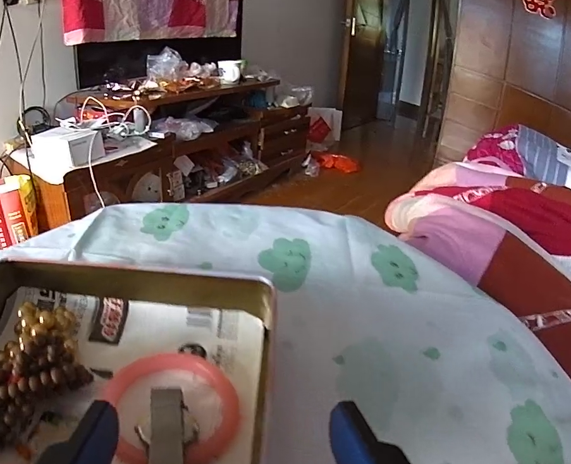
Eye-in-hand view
From the camera's viewpoint, is the surface at (2, 339) closer in than the surface at (451, 170)? Answer yes or no.
Yes.
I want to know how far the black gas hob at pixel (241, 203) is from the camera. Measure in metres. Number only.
No black gas hob in this image.
Depth of the counter at pixel (453, 330) from the viewer? Measure in metres. Number only.
0.270
What distance separates the surface at (504, 259) from the surface at (181, 459)? Measure in metres. Number only.
0.477
